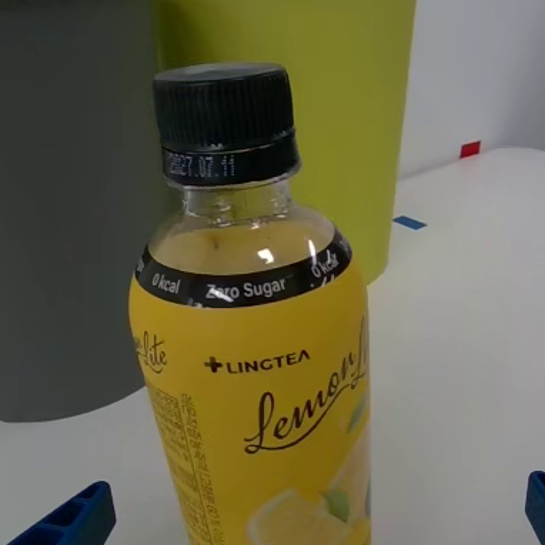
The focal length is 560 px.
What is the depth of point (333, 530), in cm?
16.4
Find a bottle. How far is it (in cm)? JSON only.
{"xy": [254, 403], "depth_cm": 13.1}
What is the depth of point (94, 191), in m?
0.291
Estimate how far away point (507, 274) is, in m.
0.481
